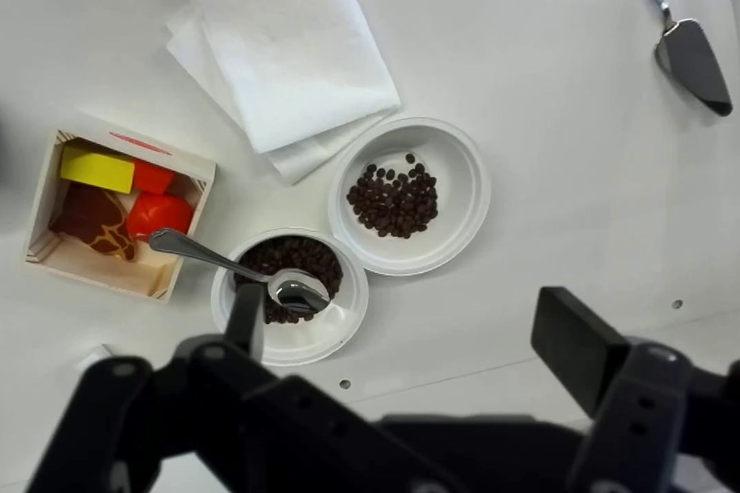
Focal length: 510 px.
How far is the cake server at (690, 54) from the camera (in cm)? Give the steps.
Actual size ≈ 5.0 cm
Edges: (661, 68), (710, 46)
Apparent size = √((710 - 661)² + (68 - 46)²) = 54 px
Distance = focal length × actual size / apparent size = 510 × 5.0 / 54 = 47.2 cm
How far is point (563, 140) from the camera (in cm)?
52.2
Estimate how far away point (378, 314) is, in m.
0.582
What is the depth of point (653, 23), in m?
0.484
